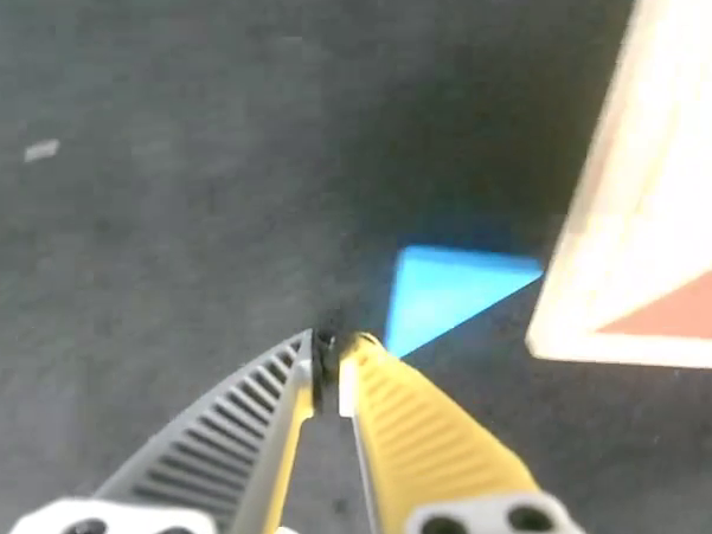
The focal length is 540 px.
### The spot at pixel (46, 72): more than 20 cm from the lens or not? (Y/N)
N.

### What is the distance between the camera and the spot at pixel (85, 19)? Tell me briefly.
10.6 cm from the camera.

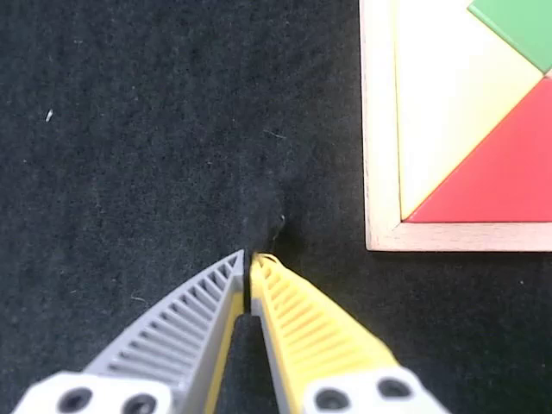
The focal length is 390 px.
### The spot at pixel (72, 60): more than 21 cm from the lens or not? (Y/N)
N.

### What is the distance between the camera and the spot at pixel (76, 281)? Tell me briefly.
14.4 cm from the camera.

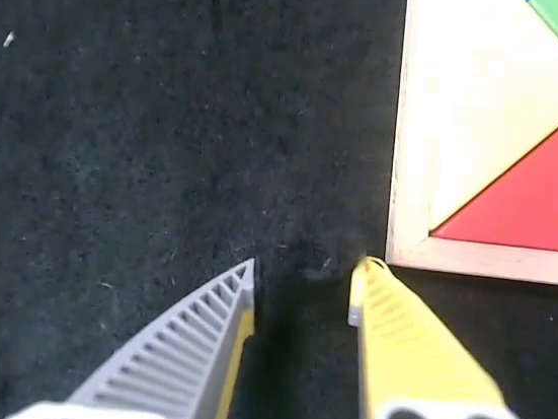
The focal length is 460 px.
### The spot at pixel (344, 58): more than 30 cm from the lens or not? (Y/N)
N.

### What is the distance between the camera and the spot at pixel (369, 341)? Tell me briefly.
9.7 cm from the camera.

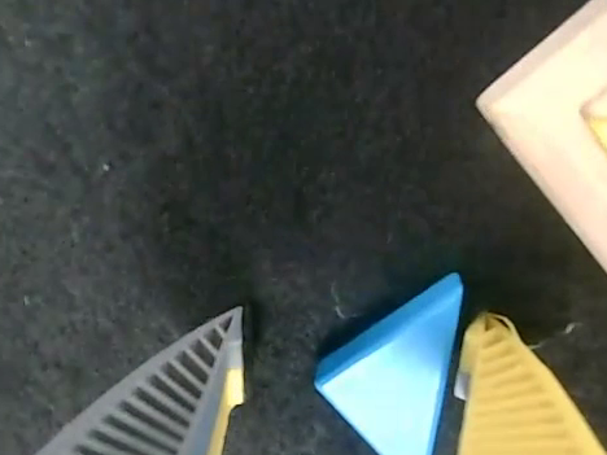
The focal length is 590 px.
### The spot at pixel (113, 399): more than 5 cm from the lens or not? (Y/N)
Y.

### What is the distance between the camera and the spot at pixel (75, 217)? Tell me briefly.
10.2 cm from the camera.

